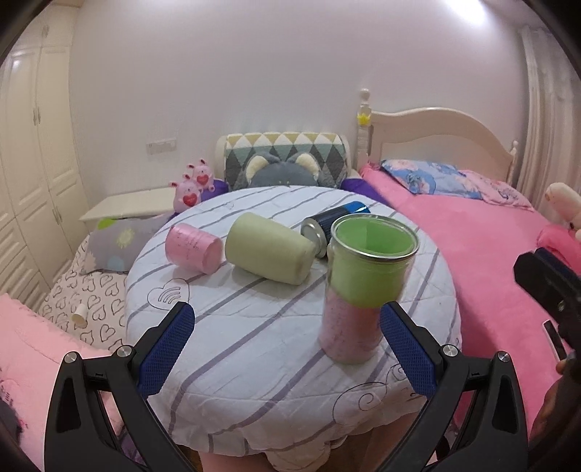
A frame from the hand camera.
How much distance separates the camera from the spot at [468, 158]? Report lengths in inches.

48.6

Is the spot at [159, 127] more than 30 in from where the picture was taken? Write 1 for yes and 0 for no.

1

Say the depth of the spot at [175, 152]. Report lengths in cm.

126.5

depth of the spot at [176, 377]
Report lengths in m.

0.174

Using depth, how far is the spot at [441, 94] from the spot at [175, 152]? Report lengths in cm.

186.1

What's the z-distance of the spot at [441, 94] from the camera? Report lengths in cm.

102.3

